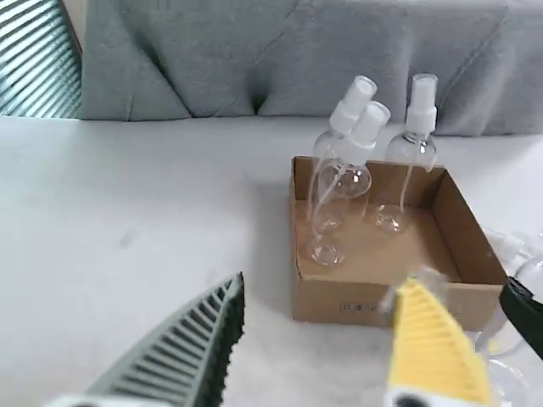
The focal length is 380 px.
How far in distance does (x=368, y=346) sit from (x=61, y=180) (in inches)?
16.18

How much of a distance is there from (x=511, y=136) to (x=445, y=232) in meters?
0.266

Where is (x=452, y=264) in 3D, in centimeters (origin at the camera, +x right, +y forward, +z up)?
(18.3, 39.2, -6.4)

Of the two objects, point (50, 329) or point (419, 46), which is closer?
point (50, 329)

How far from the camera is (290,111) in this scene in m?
0.579

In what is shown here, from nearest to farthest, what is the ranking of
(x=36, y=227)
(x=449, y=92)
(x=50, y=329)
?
(x=50, y=329), (x=36, y=227), (x=449, y=92)

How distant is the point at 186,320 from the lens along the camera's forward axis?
9.9 centimetres

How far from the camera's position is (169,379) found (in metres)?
0.083

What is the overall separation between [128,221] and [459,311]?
344 mm

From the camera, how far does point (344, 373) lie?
1.007ft

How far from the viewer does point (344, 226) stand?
421mm

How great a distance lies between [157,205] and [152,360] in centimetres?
38.2

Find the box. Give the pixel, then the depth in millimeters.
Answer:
(441,222), 425 millimeters

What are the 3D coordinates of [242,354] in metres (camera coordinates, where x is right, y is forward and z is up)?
(-0.025, 0.314, -0.125)

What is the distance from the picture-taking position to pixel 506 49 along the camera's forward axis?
0.502 metres

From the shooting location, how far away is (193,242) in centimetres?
41.0

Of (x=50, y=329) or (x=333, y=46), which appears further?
(x=333, y=46)

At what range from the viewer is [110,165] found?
509 mm
